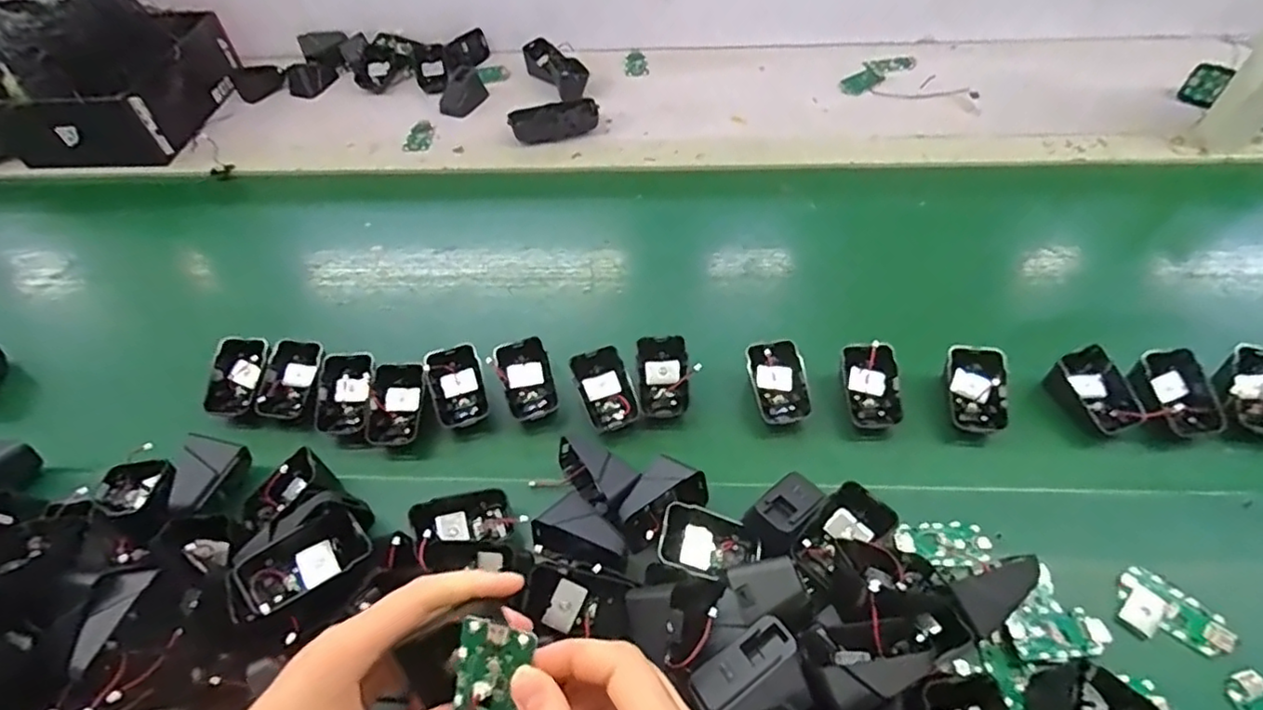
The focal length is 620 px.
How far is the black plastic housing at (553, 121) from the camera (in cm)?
77.8
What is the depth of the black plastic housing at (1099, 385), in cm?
50.4
